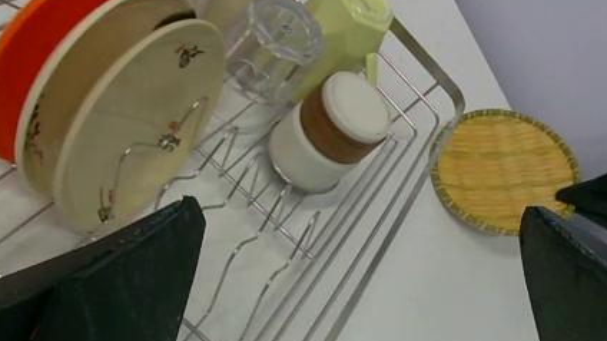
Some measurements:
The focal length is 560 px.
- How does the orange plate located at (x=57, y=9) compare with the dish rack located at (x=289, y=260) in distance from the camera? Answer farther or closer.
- Closer.
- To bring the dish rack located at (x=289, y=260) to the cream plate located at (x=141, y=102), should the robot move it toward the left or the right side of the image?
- Left.
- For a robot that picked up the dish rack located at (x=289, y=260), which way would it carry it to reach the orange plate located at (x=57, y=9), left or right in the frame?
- Left.
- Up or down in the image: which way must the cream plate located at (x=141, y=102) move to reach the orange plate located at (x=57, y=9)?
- Up.
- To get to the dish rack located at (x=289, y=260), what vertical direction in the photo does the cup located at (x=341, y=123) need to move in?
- Down.
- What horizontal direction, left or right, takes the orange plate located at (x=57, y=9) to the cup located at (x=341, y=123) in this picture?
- Right.
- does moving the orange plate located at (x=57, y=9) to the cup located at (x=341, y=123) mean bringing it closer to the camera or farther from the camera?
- Farther.
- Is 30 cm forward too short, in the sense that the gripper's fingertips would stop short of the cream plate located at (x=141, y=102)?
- No.
